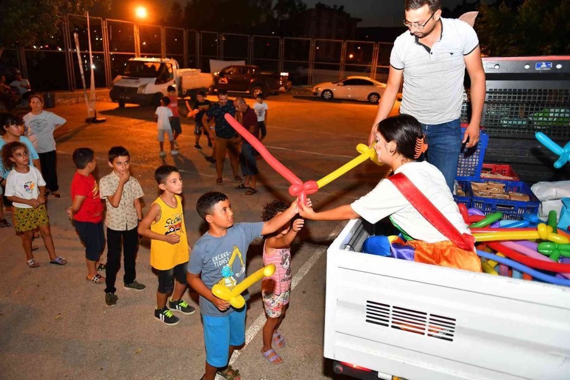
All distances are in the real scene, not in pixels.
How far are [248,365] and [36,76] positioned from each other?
1050 inches

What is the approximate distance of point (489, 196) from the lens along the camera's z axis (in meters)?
4.32

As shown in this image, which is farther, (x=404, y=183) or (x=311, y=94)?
(x=311, y=94)

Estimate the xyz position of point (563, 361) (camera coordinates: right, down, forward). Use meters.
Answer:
(1.28, 0.79, 1.95)

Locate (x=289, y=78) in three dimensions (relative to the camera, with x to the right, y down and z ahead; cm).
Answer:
(26, -699, 2677)

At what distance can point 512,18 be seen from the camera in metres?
9.15

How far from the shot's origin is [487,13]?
934cm

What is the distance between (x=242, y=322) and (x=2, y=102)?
50.7 ft

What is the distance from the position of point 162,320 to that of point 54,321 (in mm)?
1058

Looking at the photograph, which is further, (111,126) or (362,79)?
(362,79)

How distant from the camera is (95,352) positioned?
3795 mm

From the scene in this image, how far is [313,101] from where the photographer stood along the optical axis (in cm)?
2336

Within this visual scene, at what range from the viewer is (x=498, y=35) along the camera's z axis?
9.34m

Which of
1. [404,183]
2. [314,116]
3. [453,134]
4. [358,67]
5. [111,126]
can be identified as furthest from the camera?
[358,67]

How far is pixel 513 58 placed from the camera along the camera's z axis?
4.73 meters

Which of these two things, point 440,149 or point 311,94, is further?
point 311,94

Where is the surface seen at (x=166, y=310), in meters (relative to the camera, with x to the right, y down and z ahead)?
(-1.19, 1.22, 4.29)

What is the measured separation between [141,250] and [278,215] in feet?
10.4

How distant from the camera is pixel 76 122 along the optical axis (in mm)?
14484

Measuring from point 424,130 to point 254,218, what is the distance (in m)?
3.69

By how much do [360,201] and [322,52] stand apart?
53.3m

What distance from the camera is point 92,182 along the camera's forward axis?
4672 millimetres

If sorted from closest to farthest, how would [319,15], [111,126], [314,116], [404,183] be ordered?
[404,183], [111,126], [314,116], [319,15]
